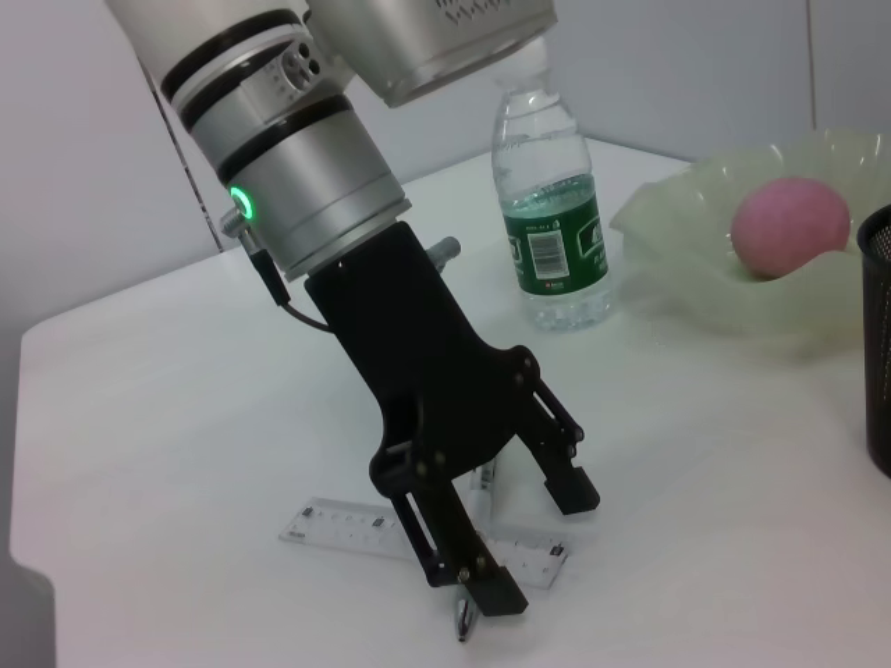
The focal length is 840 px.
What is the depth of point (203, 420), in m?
0.560
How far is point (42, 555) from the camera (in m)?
0.468
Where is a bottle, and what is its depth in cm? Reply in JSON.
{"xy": [539, 149], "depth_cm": 49.6}
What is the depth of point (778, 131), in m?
0.654
